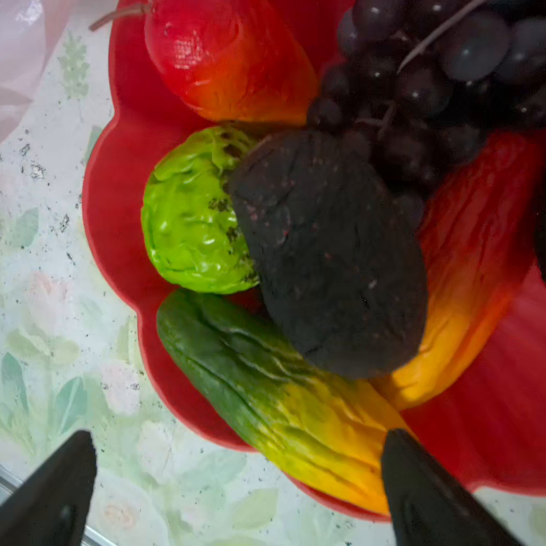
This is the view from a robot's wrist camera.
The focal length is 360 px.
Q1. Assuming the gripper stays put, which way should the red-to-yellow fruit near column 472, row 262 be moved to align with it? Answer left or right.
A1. Left.

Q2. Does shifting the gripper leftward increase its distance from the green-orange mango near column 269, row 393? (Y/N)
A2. Y.

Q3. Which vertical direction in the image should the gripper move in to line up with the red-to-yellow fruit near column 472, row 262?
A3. Up.

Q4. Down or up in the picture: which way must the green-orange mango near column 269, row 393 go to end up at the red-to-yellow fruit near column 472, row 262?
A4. Up.

